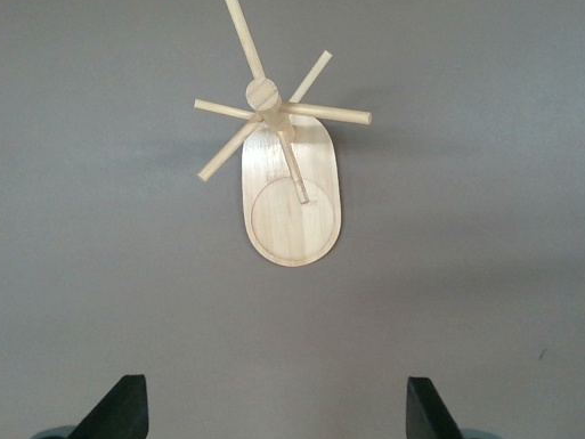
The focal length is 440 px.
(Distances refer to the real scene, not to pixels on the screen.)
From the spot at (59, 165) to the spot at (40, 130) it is 56 millimetres.
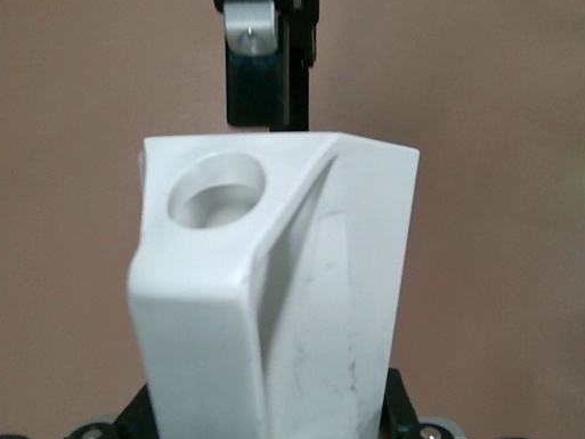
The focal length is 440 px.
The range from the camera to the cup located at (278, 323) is 117 millimetres.
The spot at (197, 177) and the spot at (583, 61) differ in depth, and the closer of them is the spot at (197, 177).
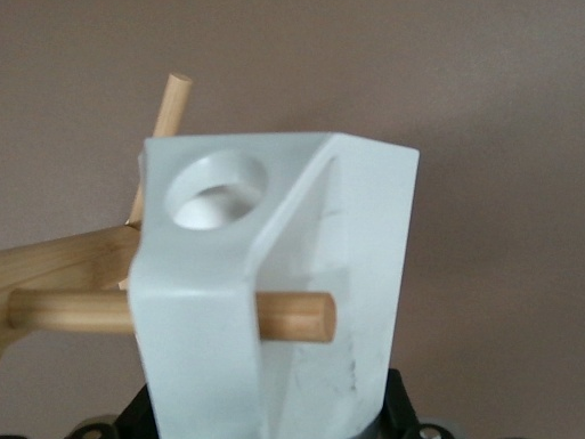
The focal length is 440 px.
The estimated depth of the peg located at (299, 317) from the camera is 79 millimetres.
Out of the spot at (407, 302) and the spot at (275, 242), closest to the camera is the spot at (275, 242).
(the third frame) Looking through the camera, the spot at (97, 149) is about 349 millimetres away.
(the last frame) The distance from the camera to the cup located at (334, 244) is 108 millimetres.
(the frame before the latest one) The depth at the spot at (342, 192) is 118 millimetres.
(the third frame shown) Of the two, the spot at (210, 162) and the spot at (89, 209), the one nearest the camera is the spot at (210, 162).
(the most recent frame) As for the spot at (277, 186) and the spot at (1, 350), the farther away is the spot at (1, 350).
